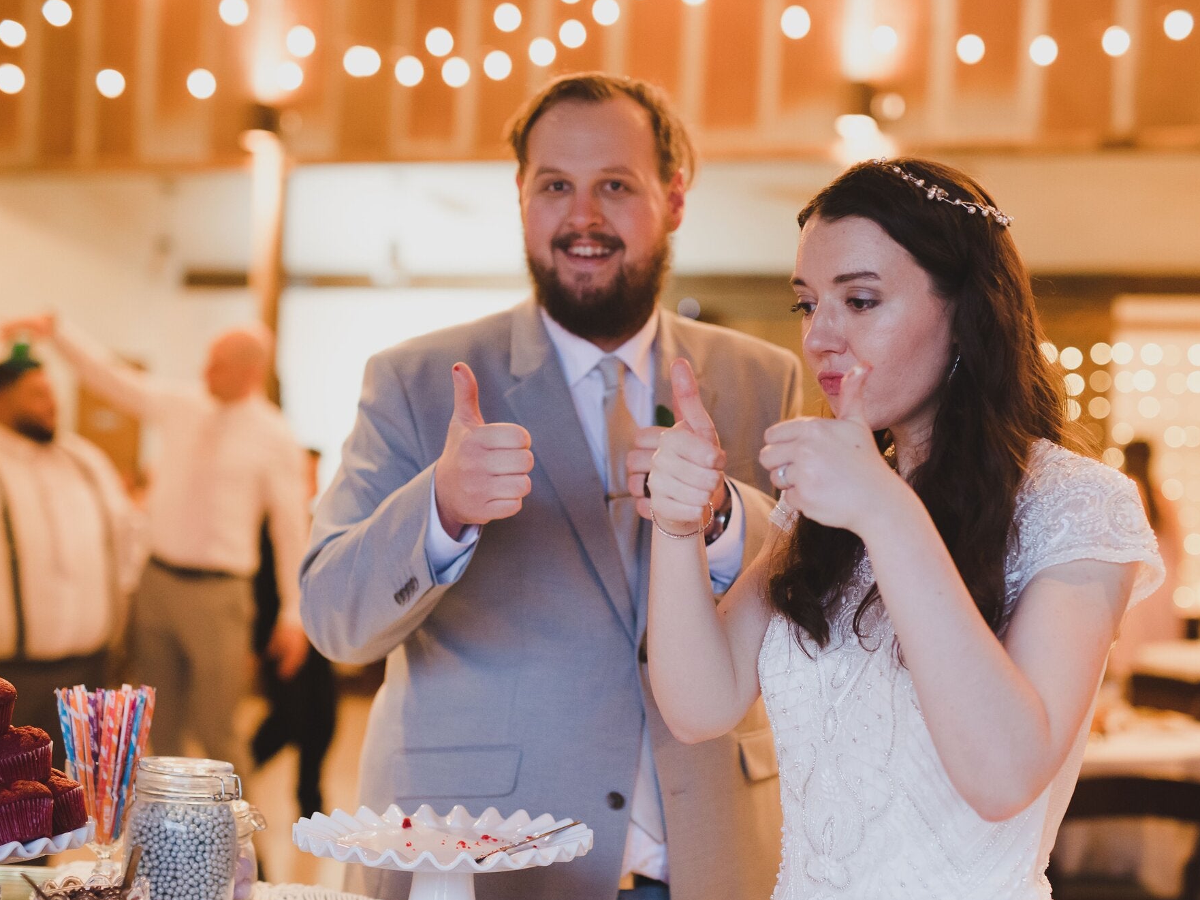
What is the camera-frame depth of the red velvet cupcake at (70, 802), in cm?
132.5
